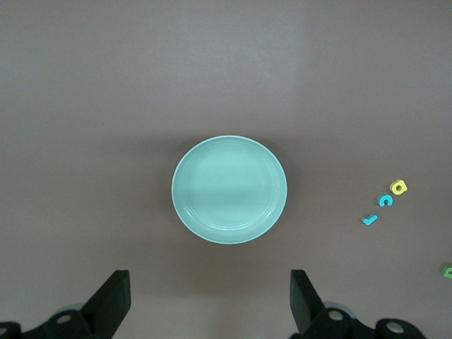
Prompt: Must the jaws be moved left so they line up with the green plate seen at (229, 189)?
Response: No

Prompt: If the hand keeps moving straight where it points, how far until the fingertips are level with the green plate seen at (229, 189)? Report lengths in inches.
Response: 13.0 in

